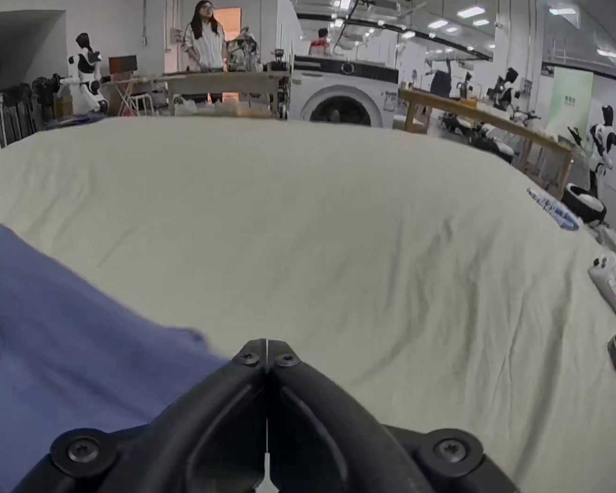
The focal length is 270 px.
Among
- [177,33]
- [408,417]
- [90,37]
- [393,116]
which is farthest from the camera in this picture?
[177,33]

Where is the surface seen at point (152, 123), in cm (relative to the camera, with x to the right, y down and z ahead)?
(-55.0, -44.2, 76.8)

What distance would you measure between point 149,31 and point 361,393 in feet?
22.58

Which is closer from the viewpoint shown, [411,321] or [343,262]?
[411,321]

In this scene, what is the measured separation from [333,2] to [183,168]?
8.97 m

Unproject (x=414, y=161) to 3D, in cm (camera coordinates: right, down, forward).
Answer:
(26.7, -20.1, 60.6)

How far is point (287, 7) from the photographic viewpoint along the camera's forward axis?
5167 mm

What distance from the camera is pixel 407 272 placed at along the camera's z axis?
276 mm

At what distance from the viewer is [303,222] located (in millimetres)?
329

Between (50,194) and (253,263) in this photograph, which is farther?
(50,194)

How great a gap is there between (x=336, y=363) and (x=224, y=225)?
7.94 inches

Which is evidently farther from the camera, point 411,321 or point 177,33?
point 177,33

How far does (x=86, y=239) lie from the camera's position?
0.24m

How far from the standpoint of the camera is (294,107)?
52.41 inches

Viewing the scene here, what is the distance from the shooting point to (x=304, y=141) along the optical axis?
0.65m

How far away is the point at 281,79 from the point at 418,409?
1.66m

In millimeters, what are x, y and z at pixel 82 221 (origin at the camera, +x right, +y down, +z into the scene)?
(-299, -28, 266)

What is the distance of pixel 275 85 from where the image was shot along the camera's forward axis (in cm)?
140.9

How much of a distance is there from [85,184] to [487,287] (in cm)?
62.2

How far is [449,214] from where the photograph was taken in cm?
39.5

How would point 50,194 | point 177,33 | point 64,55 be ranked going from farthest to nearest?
point 177,33, point 64,55, point 50,194

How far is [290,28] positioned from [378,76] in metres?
7.09

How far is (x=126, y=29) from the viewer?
11.230 feet
